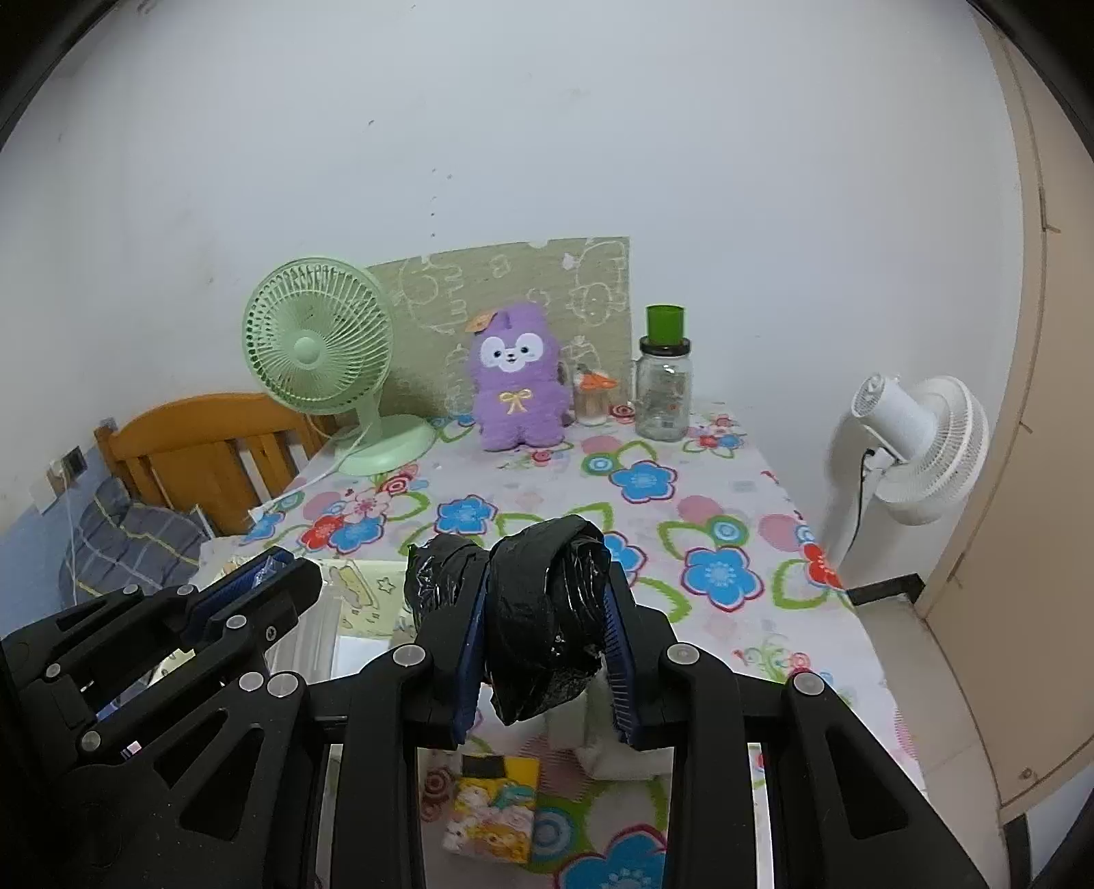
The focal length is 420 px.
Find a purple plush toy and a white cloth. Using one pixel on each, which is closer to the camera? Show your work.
Purple plush toy: at (520, 379), depth ~ 58.1 cm
White cloth: at (619, 753), depth ~ 21.9 cm
Comparison: 21.9 < 58.1
Closer to the camera: white cloth
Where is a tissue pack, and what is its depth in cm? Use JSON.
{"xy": [489, 811], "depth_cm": 18.9}
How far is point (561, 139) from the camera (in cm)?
49.1
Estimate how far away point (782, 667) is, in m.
0.270
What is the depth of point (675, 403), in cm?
55.8
